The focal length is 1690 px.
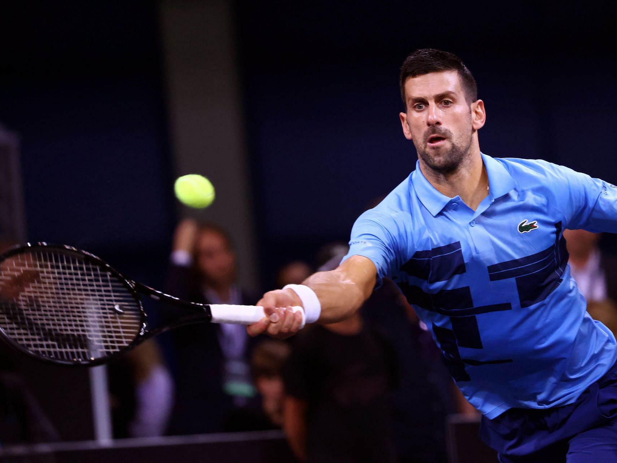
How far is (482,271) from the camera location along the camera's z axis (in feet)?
16.8

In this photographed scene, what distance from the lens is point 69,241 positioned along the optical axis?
1667 cm

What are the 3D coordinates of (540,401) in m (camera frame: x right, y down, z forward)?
(0.72, 0.53, 5.27)

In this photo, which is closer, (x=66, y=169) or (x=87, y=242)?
(x=87, y=242)

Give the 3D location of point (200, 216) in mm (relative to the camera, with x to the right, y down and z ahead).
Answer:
(-1063, -148, 16660)

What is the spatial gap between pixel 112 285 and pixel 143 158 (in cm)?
1112

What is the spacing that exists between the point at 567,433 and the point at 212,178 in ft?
37.6

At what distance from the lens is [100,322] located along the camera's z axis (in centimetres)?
564

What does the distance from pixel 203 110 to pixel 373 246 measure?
11713mm

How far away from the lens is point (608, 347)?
216 inches

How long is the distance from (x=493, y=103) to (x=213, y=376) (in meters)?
7.15

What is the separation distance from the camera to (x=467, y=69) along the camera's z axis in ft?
18.0

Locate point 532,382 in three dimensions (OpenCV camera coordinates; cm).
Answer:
(70, 47, 526)

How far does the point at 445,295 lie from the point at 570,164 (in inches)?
445

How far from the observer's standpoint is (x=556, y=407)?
5290mm

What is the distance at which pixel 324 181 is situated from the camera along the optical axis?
1723 cm

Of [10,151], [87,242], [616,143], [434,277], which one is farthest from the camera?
[616,143]

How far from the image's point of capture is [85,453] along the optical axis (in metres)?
9.32

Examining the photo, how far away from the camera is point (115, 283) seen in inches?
223

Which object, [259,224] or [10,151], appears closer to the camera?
[10,151]

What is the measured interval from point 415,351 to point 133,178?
8095 millimetres

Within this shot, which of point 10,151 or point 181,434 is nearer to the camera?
point 181,434

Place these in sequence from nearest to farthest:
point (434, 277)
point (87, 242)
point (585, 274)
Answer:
point (434, 277) → point (87, 242) → point (585, 274)
